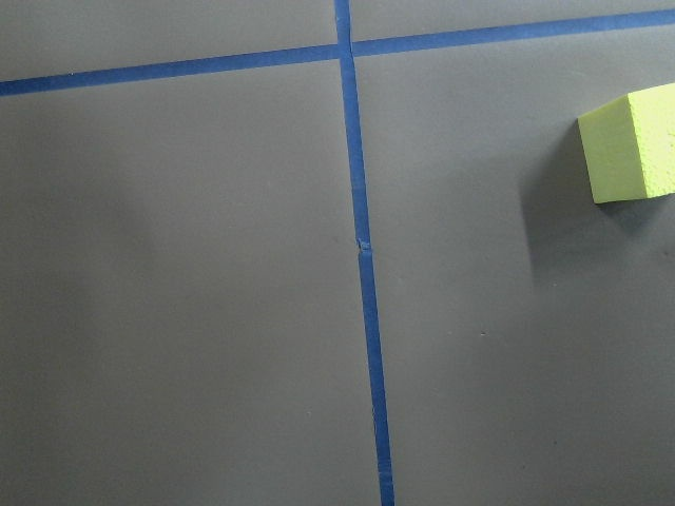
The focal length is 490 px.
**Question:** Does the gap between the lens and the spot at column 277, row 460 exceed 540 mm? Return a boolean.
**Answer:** False

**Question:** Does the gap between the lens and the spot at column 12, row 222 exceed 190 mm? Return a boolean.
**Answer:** True

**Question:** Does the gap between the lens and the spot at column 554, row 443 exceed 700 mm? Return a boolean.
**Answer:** False

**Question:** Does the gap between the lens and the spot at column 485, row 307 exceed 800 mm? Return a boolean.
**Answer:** False

